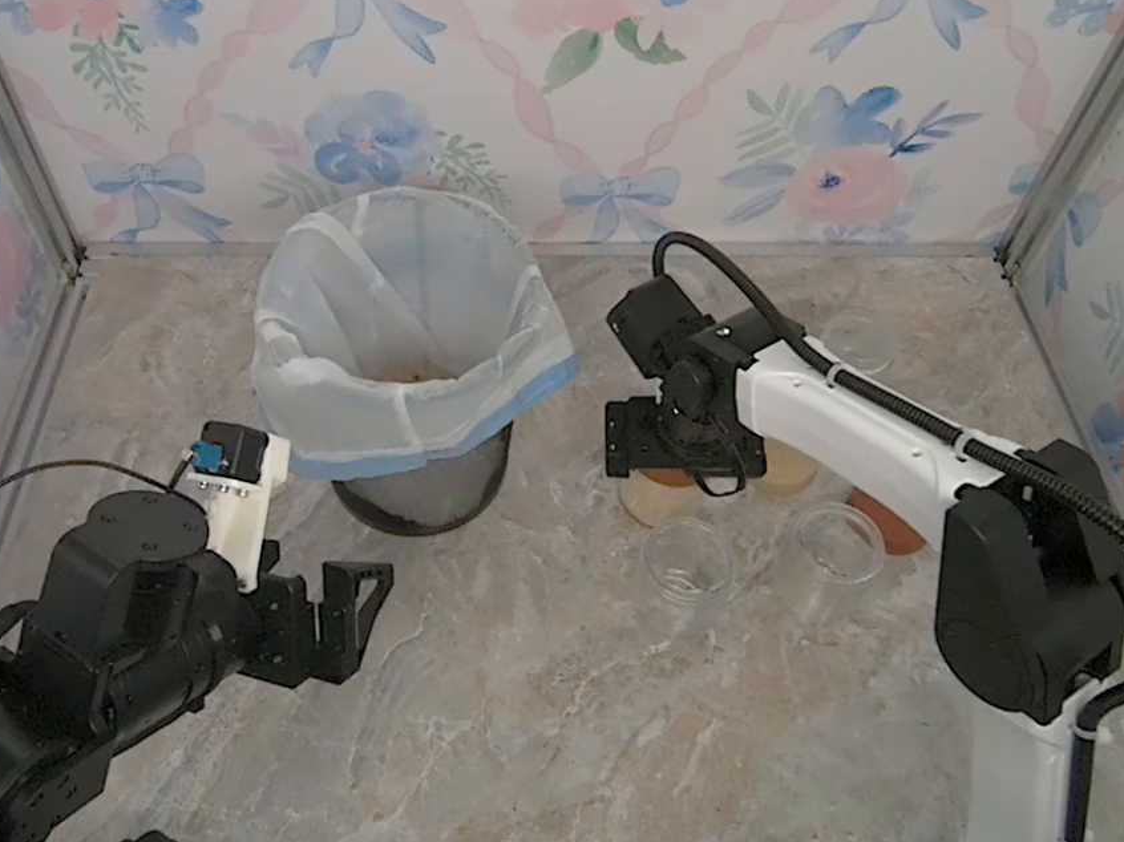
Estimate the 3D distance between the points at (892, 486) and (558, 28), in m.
0.642
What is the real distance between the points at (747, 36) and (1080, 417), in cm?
58.2
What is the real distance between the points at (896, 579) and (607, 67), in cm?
60.3
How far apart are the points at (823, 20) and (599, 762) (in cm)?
76.5
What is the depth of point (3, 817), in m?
0.411
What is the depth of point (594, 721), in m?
0.877
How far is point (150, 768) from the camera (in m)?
0.846
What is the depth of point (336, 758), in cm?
85.5
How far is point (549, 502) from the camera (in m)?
1.017
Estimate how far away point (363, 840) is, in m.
0.811
